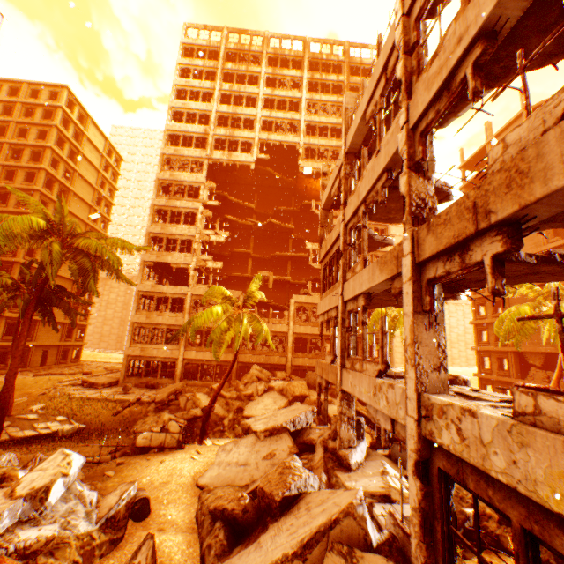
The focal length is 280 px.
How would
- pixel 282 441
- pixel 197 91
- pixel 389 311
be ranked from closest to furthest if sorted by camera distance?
pixel 282 441 < pixel 389 311 < pixel 197 91

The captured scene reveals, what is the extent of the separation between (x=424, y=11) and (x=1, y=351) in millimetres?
43979

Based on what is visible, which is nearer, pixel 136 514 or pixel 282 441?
pixel 136 514

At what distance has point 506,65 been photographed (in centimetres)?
477

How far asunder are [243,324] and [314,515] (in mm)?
10298

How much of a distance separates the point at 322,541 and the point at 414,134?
316 inches

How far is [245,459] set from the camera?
9984 millimetres

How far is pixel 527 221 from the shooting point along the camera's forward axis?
336 centimetres

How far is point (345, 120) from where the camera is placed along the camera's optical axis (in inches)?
471

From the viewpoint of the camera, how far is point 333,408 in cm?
1855

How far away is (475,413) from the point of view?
3.62m

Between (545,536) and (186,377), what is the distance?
31926mm

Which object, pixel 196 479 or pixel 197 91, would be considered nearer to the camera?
pixel 196 479

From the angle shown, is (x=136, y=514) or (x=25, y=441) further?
(x=25, y=441)

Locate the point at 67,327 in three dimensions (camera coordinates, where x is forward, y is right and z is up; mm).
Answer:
(40594, -30889, -6533)

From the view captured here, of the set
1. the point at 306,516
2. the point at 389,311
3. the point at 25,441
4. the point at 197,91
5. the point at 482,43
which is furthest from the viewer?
the point at 197,91

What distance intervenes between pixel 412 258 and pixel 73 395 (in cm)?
2475

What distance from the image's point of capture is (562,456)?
2.55 meters

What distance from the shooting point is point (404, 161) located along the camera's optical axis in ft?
19.7

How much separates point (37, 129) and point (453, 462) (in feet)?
168

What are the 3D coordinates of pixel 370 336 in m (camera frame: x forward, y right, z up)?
(20.80, 6.53, -4.00)

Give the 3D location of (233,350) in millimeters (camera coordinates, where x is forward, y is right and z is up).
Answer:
(26625, -4618, -6448)

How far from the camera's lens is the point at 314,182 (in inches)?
1357
